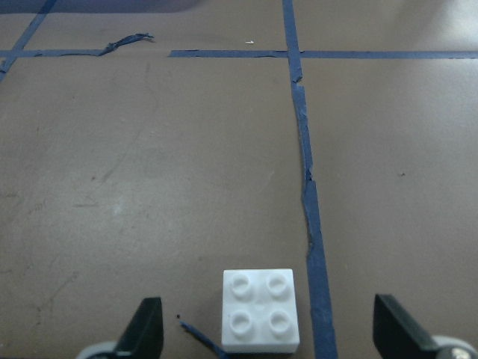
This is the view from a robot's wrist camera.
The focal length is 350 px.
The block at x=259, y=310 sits 14 mm from the gripper's fingertips.
